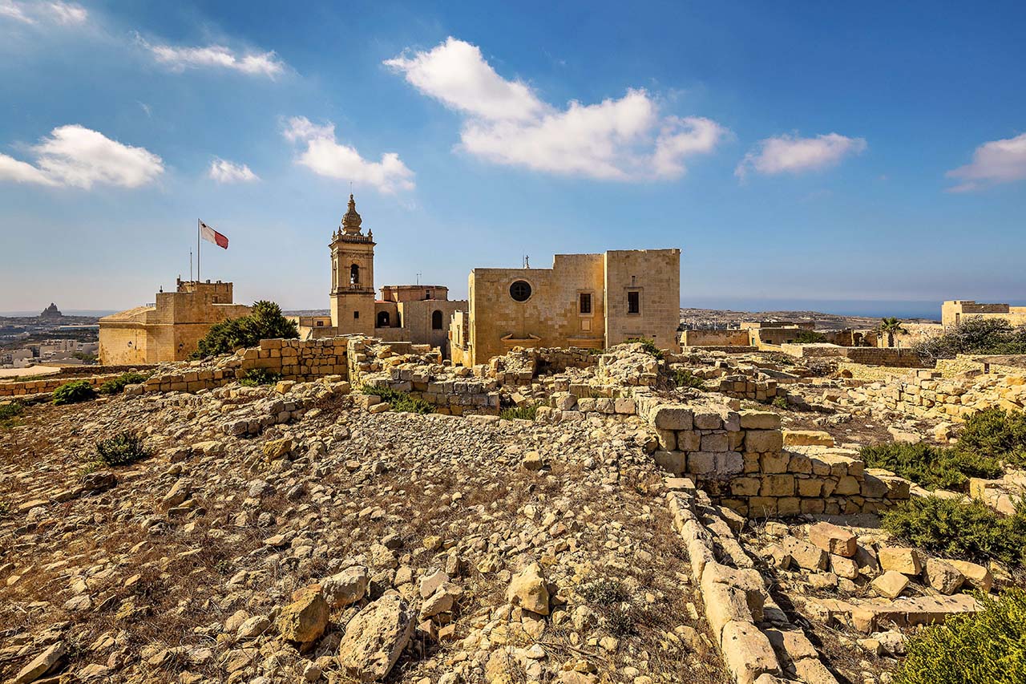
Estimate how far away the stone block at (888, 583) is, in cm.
449.6
